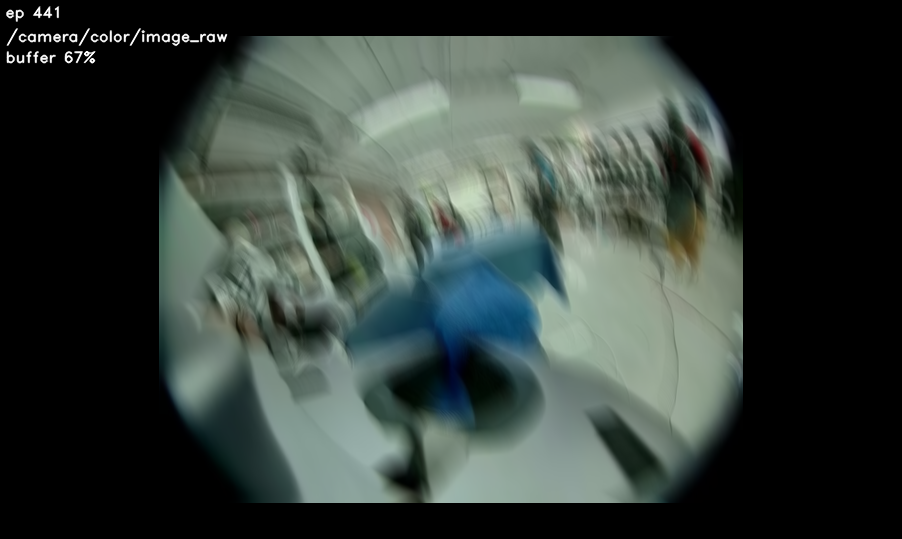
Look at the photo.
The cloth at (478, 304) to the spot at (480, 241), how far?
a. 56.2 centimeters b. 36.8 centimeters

a. 56.2 centimeters

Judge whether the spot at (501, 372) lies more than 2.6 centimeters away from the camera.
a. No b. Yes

b. Yes

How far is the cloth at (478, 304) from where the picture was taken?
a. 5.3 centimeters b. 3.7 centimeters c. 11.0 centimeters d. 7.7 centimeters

c. 11.0 centimeters

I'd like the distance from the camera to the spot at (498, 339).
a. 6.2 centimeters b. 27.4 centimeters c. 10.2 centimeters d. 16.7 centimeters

c. 10.2 centimeters

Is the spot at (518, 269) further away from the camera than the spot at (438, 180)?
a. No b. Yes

a. No

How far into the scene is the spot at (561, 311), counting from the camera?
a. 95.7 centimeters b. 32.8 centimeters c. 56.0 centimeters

a. 95.7 centimeters

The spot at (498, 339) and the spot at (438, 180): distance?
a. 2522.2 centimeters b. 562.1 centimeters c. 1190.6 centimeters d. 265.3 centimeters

b. 562.1 centimeters

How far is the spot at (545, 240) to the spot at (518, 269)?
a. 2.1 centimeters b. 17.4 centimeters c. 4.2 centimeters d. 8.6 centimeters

b. 17.4 centimeters

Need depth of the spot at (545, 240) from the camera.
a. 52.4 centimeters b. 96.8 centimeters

a. 52.4 centimeters

